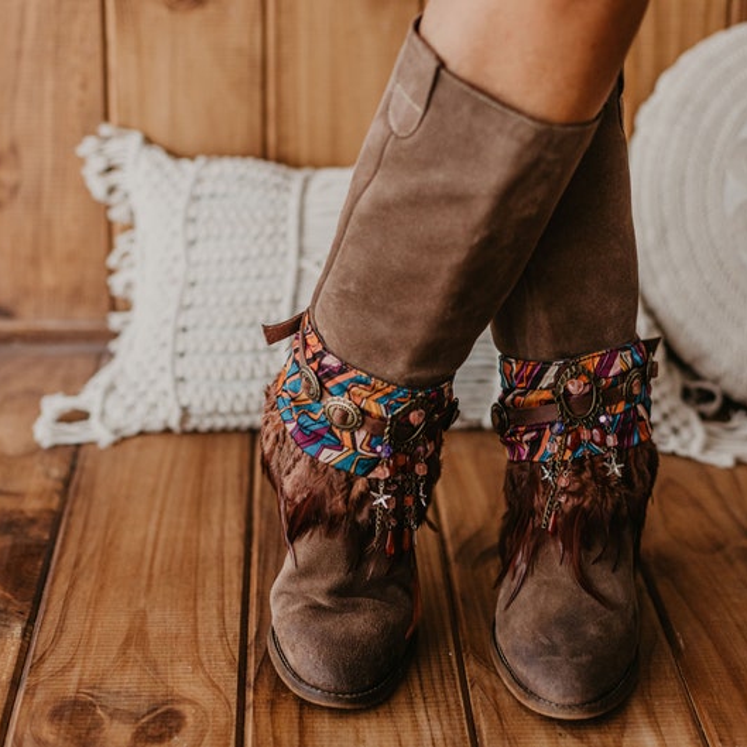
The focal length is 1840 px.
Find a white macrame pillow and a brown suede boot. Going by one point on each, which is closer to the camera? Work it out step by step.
White macrame pillow: pixel (243, 283), depth: about 148.8 cm
Brown suede boot: pixel (391, 366), depth: about 111.9 cm
Comparison: 111.9 < 148.8
Closer to the camera: brown suede boot
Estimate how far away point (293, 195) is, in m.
1.522
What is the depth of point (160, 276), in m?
1.500
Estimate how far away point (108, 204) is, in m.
1.596
